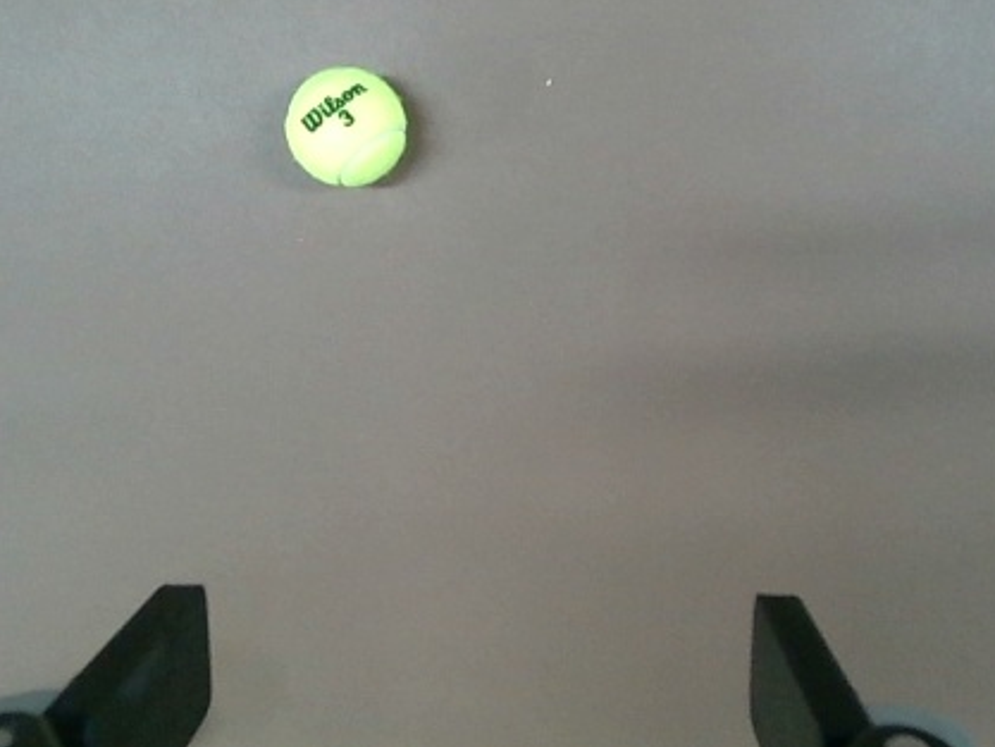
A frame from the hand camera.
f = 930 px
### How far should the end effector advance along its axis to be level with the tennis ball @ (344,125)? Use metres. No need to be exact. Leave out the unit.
0.36

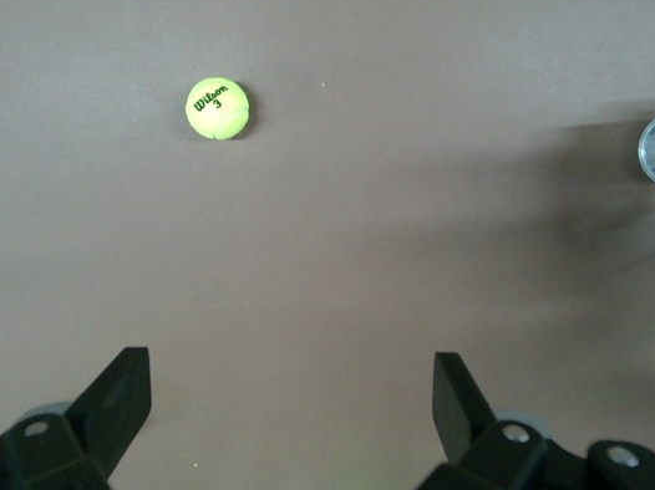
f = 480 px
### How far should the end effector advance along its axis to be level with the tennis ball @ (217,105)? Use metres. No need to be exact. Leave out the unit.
0.36

